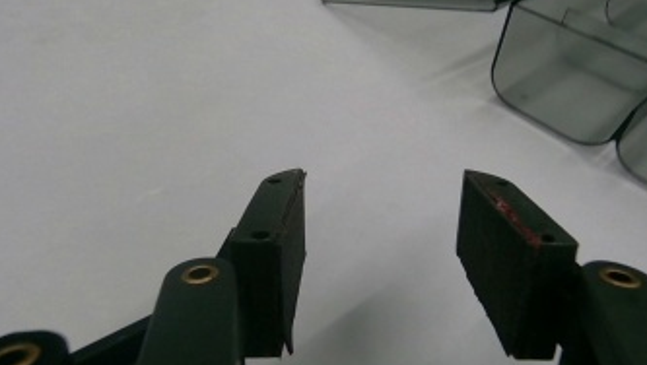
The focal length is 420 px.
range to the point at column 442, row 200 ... 15.5 centimetres
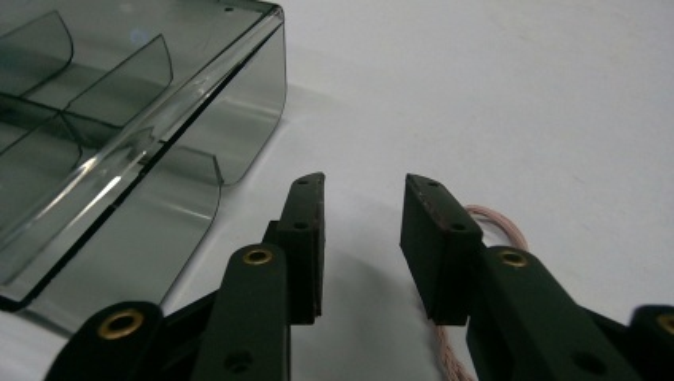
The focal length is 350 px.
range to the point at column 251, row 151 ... 14.0 centimetres
